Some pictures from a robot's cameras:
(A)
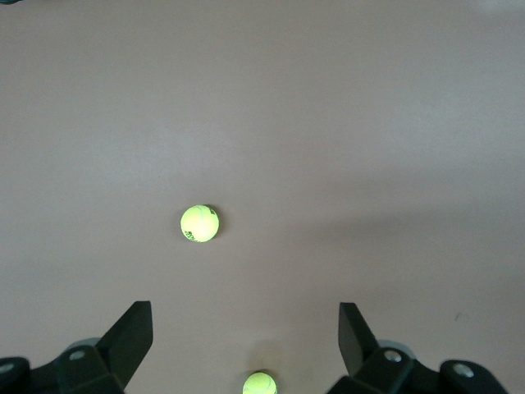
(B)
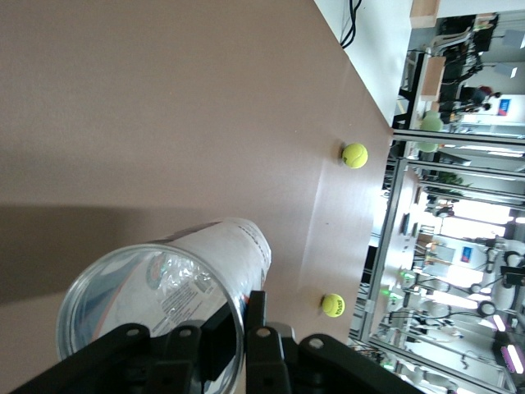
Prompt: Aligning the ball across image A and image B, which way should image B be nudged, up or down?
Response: down

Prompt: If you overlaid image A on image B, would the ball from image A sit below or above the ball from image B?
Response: below

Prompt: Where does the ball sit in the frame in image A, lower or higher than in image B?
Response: lower

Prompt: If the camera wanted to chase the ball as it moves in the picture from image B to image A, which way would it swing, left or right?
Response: left

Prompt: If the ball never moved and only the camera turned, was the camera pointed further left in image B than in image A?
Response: yes

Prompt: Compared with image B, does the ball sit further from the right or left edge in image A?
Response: right

